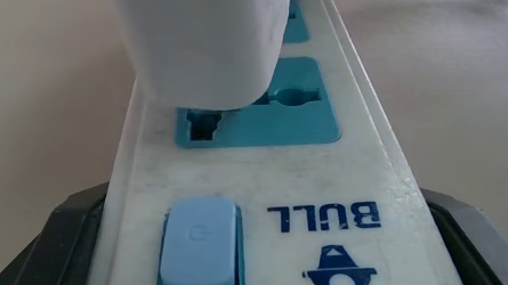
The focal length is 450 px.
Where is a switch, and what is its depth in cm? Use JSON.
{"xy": [200, 251], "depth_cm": 6.6}
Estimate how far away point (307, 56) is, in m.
0.11
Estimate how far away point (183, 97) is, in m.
0.07
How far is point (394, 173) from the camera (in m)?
0.08
